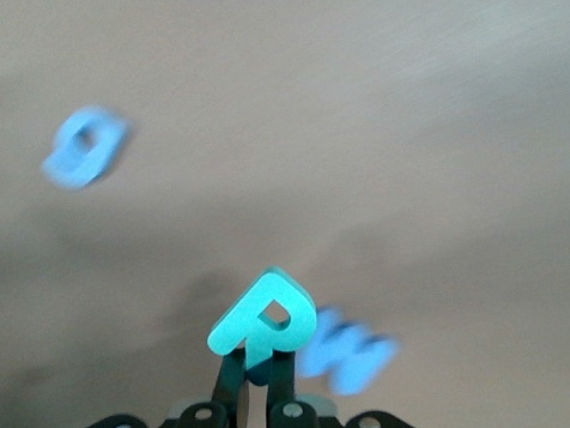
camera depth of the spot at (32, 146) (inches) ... 8.2
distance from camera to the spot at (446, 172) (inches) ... 8.2
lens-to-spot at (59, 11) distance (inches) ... 7.8
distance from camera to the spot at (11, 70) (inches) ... 8.0
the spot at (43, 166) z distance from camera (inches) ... 8.2
